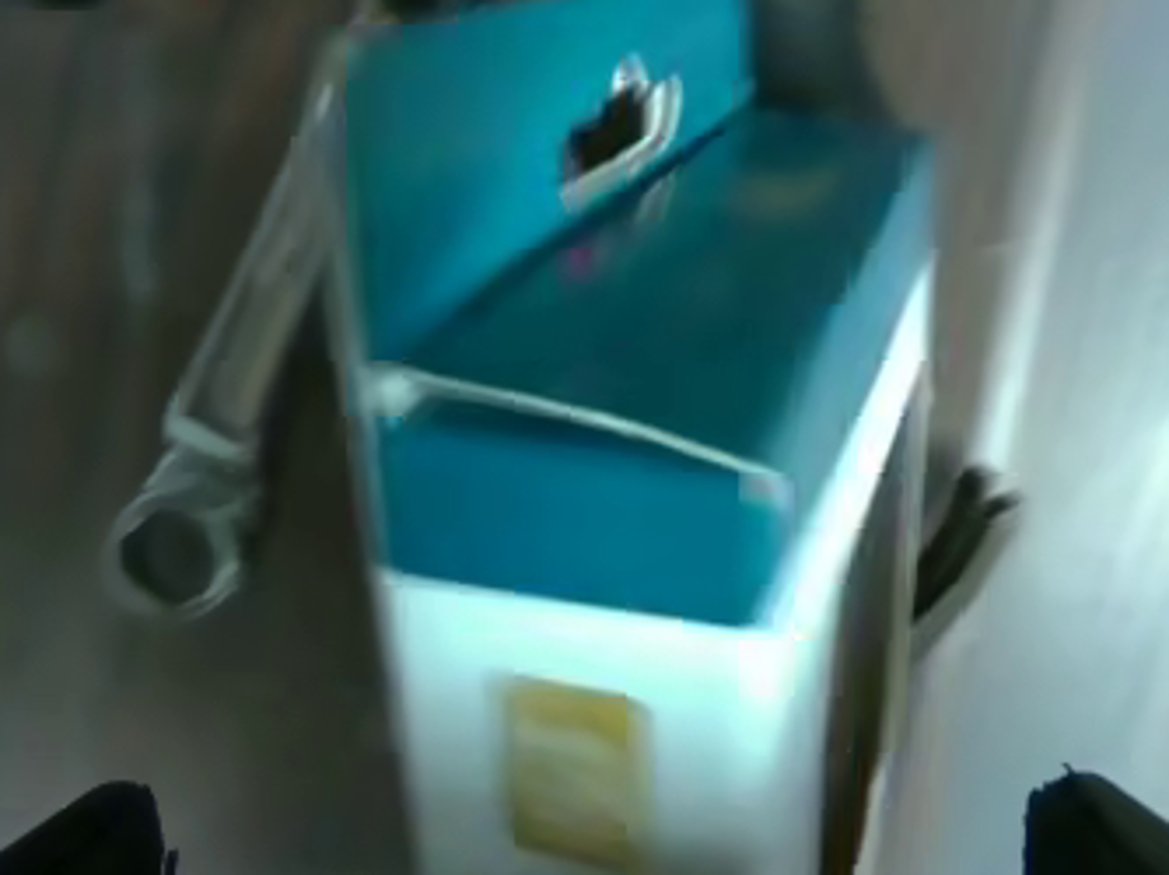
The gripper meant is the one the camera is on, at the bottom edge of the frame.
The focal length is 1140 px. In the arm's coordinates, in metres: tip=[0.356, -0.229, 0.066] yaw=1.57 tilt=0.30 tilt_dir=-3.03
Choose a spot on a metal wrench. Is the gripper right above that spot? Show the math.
Metal wrench: at (225, 432)
Going straight down, the gripper lands at: (645, 583)
Offset right in the image ≈ -0.061 m
Offset up in the image ≈ 0.022 m
Image right, in the arm's axes = (cos(yaw), sin(yaw)) = (cos(1.57), sin(1.57)) = (0.001, 1.000)
Image up, in the arm's axes = (-sin(yaw), cos(yaw)) = (-1.000, 0.001)
Move = offset right × image right + offset up × image up = -0.061 × (0.001, 1.000) + 0.022 × (-1.000, 0.001) = (-0.022, -0.061) m
Target = tip + move = (0.356, -0.229) + (-0.022, -0.061) = (0.334, -0.290) m
Distance to move = √((-0.022)² + (-0.061)²) = 0.065 m
Lined up (within 0.02 m)? 0.065 ≥ 0.02, so no
